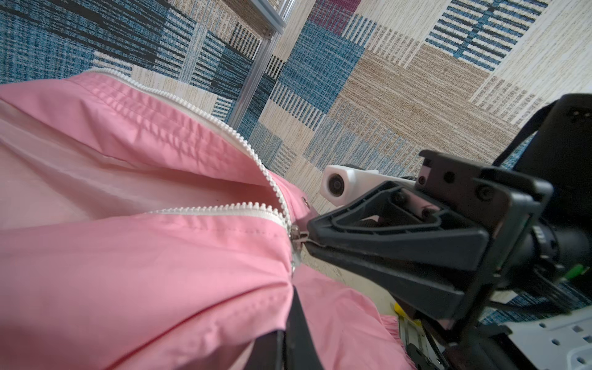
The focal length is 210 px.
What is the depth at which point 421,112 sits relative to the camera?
0.52 meters

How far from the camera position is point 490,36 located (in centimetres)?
45.4

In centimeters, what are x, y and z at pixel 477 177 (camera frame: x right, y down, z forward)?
(10.2, -0.1, 10.9)

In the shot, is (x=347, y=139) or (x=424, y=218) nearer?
(x=424, y=218)

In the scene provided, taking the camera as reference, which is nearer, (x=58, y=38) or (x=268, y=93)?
(x=58, y=38)

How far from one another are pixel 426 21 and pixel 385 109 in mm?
204

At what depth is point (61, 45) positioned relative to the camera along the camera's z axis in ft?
1.22

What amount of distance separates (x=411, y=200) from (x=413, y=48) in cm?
56.0

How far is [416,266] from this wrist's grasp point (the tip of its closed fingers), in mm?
75

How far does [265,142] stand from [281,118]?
0.10m

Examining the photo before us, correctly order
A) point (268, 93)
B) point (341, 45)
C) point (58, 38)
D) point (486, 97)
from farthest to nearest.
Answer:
point (268, 93) > point (341, 45) > point (486, 97) > point (58, 38)

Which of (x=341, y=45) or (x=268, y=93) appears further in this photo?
(x=268, y=93)

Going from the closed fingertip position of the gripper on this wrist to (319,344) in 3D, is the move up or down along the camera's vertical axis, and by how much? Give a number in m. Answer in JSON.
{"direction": "down", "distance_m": 0.157}

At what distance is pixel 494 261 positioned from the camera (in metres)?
0.10

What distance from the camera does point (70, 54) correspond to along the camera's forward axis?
15.14 inches

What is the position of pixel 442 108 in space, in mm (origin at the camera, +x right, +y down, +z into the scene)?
(386, -159, 504)

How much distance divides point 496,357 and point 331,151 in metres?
0.50

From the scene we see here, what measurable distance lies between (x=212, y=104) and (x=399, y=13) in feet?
1.91

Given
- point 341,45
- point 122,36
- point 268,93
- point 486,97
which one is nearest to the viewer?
point 122,36

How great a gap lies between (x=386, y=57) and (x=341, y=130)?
207 millimetres

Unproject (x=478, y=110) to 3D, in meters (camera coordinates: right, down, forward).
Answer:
(0.445, -0.145, 0.473)

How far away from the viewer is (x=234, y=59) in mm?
661

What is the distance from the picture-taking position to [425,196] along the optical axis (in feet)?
0.44

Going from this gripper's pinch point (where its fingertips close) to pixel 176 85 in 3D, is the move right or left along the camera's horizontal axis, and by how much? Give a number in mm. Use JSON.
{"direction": "left", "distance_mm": 295}

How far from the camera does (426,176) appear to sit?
0.14 m

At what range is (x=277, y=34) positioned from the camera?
0.68 m

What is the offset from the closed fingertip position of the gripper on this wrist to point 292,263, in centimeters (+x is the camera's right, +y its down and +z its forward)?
(0.5, -1.3, 0.6)
